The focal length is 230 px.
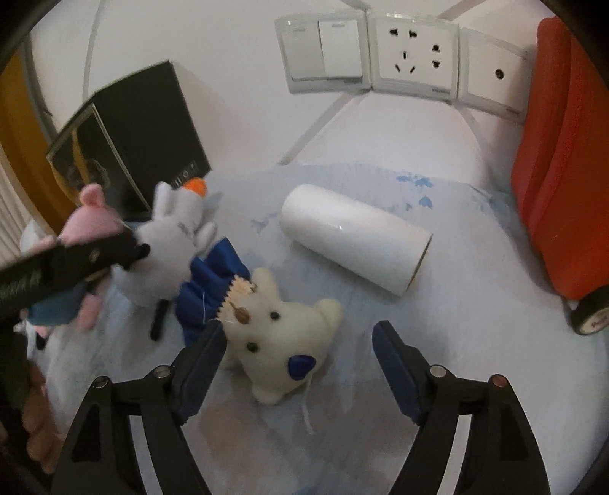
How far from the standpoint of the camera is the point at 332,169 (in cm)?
24.0

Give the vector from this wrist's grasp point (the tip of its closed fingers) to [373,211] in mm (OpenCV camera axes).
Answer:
(42, -65, 2)

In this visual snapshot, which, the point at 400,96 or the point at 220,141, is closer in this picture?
the point at 400,96

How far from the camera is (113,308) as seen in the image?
0.167 metres

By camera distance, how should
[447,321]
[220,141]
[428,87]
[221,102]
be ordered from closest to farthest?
1. [447,321]
2. [428,87]
3. [221,102]
4. [220,141]

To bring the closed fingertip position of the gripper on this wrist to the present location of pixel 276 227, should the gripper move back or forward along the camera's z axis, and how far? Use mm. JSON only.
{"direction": "forward", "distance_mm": 66}

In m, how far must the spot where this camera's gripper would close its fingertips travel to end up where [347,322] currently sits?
0.027

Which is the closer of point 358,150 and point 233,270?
point 233,270

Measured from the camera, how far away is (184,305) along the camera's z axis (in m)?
0.116

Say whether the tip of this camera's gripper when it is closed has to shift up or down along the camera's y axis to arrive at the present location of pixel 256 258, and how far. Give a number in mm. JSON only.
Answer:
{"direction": "up", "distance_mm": 37}

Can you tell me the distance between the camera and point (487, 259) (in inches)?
5.52

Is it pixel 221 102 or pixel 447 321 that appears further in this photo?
pixel 221 102

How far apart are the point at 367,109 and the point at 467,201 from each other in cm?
13.3

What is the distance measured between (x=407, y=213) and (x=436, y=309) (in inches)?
3.51

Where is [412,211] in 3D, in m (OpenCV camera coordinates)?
(0.096, -0.041, 0.182)

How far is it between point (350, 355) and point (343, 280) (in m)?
0.050

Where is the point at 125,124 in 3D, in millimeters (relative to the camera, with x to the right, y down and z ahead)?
(-167, -130, 149)

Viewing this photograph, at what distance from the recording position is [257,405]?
0.110m

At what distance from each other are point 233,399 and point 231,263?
0.078 metres

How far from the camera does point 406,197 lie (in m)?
0.195

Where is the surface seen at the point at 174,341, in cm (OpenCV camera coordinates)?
(-8.8, 5.7, 14.2)

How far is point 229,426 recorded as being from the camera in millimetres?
103

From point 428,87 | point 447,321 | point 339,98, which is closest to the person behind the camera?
point 447,321

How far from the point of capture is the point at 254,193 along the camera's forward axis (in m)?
0.233

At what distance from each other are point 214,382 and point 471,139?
303 millimetres

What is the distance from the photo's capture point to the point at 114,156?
16.3 cm

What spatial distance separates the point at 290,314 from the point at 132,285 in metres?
0.106
